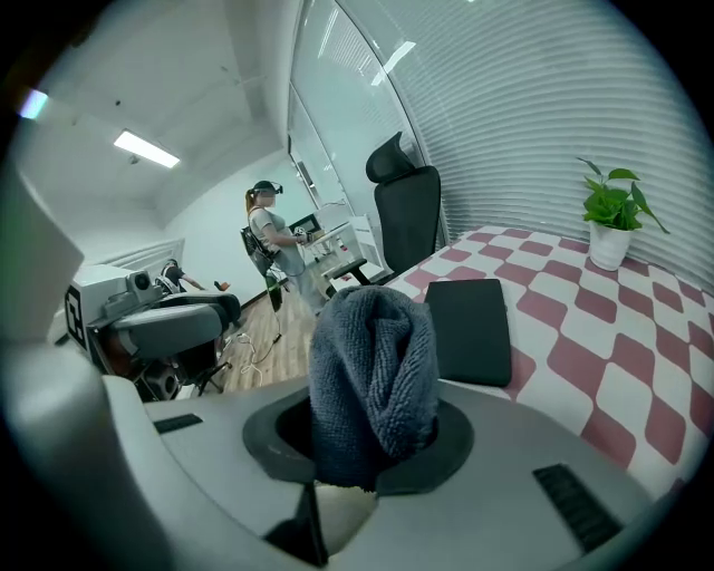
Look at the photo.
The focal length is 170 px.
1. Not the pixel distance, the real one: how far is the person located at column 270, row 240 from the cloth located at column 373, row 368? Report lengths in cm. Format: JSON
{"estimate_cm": 137}
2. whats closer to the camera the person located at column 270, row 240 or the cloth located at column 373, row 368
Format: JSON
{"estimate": "cloth"}
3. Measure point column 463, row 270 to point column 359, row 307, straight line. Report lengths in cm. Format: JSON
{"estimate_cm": 39}
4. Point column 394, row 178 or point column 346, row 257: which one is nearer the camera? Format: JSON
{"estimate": "point column 394, row 178"}
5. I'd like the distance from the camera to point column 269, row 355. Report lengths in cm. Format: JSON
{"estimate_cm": 159}
